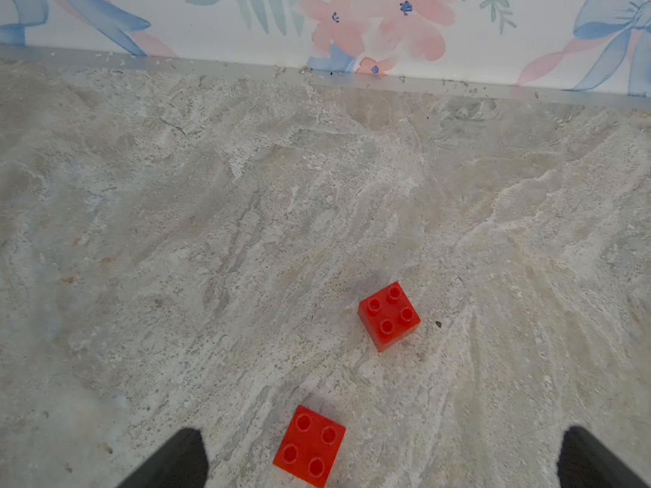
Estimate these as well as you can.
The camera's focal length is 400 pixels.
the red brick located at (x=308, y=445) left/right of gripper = left
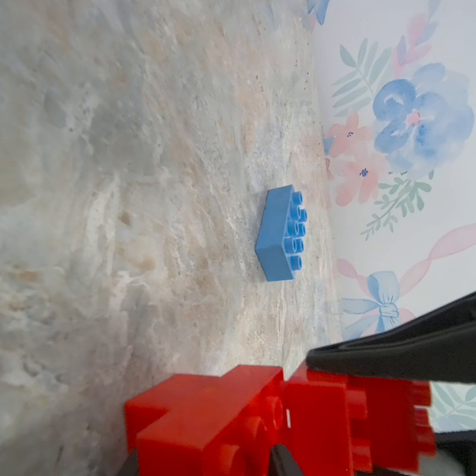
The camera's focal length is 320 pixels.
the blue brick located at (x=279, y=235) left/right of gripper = right
